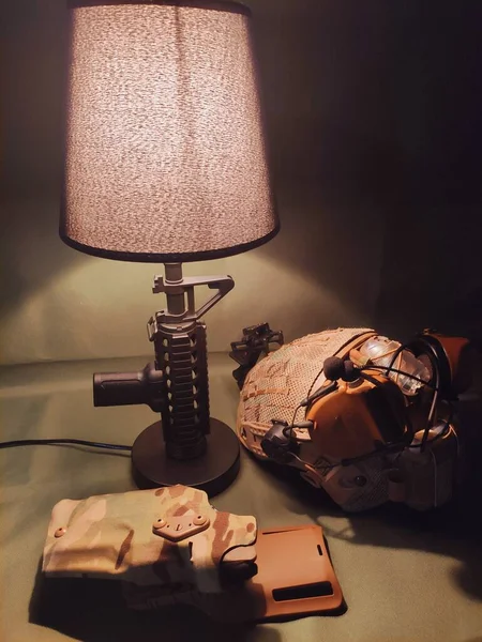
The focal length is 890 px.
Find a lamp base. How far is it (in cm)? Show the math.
Position in the image: (186, 470)
Endpoints: (132, 461), (238, 460)
Apparent span = √((238 - 132)² + (461 - 460)²) = 106 px
Physical span ≈ 14.1 cm
Distance from the camera = focal length × physical span / apparent span = 890 × 14.1 / 106 = 118.4 cm
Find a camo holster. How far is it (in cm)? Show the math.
Position in the image: (154, 546)
Endpoints: (47, 535), (253, 556)
Apparent span = √((253 - 47)² + (556 - 535)²) = 207 px
Physical span ≈ 22.9 cm
Distance from the camera = focal length × physical span / apparent span = 890 × 22.9 / 207 = 98.5 cm
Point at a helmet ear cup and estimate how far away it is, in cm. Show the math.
Position in the image: (446, 361)
Endpoints: (425, 333), (465, 390)
Apparent span = √((465 - 425)² + (390 - 333)²) = 70 px
Physical span ≈ 8.4 cm
Distance from the camera = focal length × physical span / apparent span = 890 × 8.4 / 70 = 106.8 cm
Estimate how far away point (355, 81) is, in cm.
128.9
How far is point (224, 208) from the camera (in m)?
0.97
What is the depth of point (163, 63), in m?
0.91
